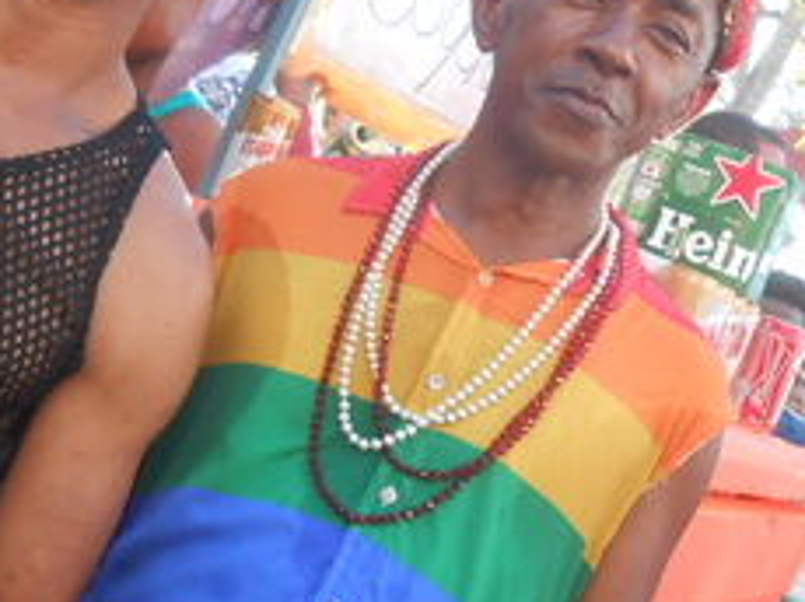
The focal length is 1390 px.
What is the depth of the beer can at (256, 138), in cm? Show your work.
Endpoints: (257, 93), (221, 185)
Real size ≈ 18.7 cm
Apparent size = √((257 − 221)² + (185 − 93)²) = 99 px
Depth = focal length × real size / apparent size = 1390 × 18.7 / 99 = 262.6 cm
